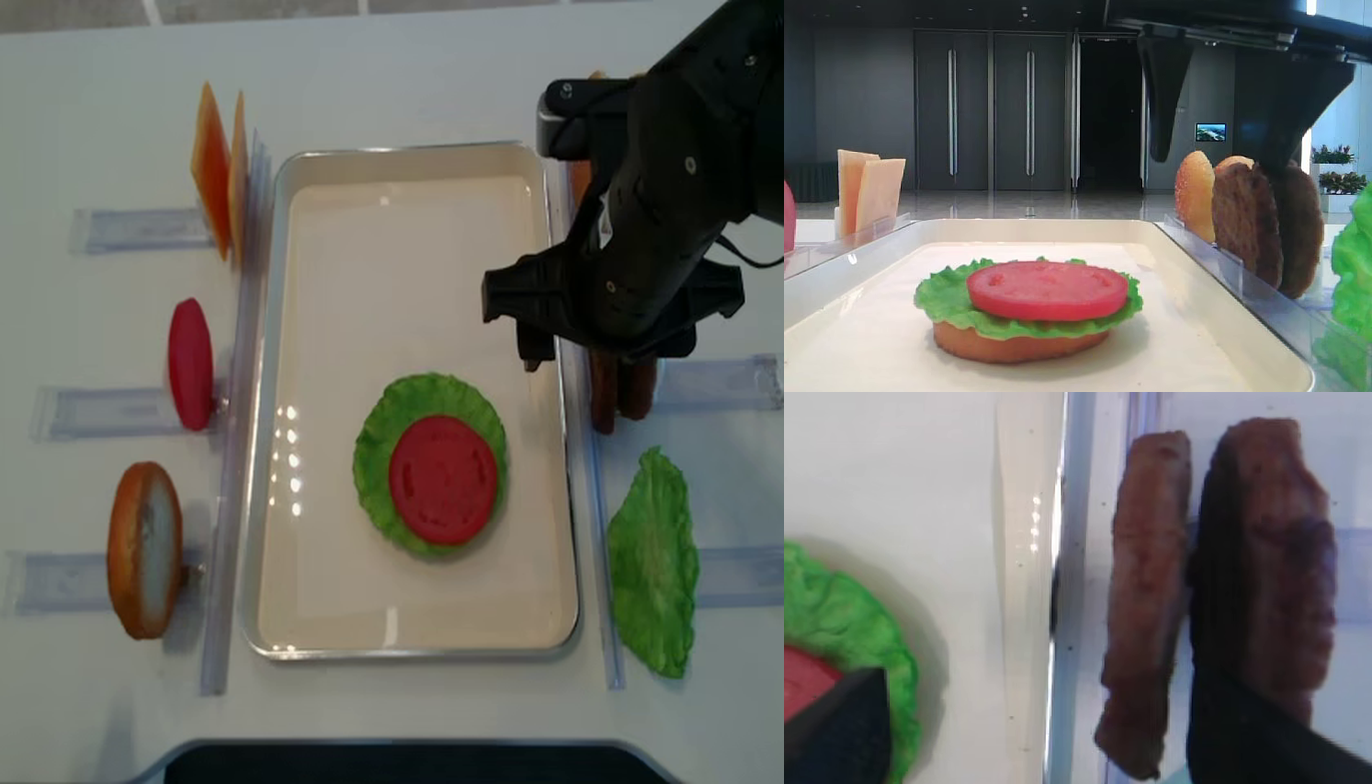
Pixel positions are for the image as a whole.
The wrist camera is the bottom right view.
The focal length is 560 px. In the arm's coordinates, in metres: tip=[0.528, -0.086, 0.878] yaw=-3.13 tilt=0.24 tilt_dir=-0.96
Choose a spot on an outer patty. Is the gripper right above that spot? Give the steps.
Outer patty: at (1272, 537)
Going straight down, the gripper lands at: (1068, 612)
Offset right in the image ≈ 0.045 m
Offset up in the image ≈ 0.037 m
Image right, in the arm's axes = (cos(yaw), sin(yaw)) = (cos(-3.13), sin(-3.13)) = (-1.000, -0.012)
Image up, in the arm's axes = (-sin(yaw), cos(yaw)) = (0.012, -1.000)
Move = offset right * image right + offset up * image up = 0.045 * (-1.000, -0.012) + 0.037 * (0.012, -1.000) = (-0.045, -0.038) m
Goal = tip + move = (0.528, -0.086) + (-0.045, -0.038) = (0.483, -0.124) m
Length of the move = sqrt((-0.045)^2 + (-0.038)^2) = 0.059 m
Lined up (within 0.02 m)? 0.059 >= 0.02, so no
